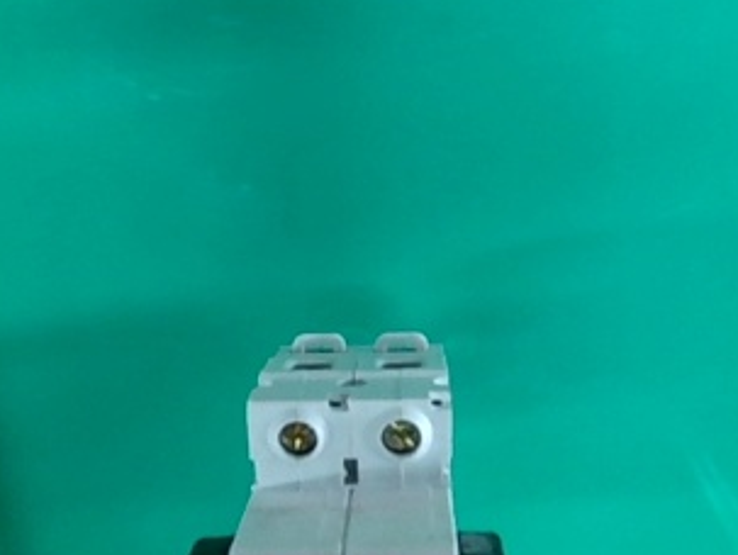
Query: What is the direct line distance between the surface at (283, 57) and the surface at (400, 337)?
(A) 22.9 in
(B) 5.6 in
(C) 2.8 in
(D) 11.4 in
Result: (C)
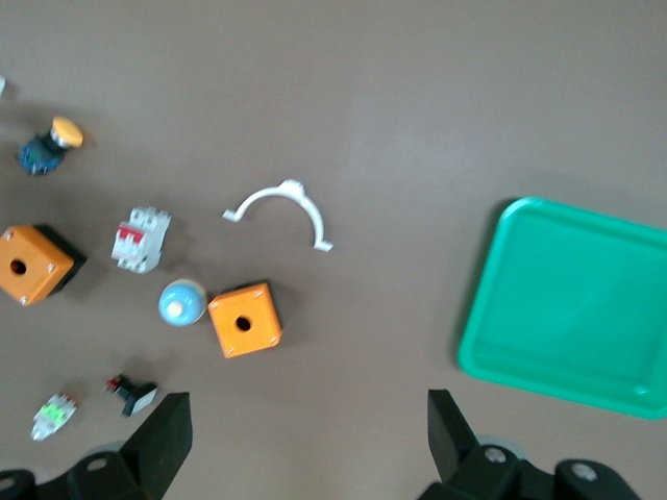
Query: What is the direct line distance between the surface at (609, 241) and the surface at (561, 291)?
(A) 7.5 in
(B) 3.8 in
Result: (B)
